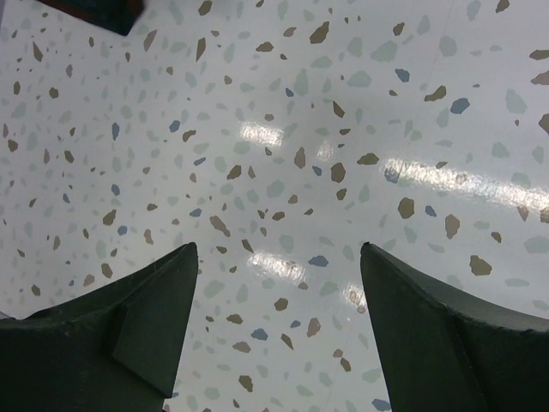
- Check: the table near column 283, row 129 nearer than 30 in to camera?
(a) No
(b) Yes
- (b) Yes
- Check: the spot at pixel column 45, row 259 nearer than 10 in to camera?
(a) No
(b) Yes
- (a) No
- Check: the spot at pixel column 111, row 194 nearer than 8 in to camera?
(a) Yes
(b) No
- (b) No
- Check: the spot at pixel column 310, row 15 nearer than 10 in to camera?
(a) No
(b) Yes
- (a) No
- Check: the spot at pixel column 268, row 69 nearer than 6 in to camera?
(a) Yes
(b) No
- (b) No
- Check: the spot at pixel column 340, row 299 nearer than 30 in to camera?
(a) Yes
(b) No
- (a) Yes
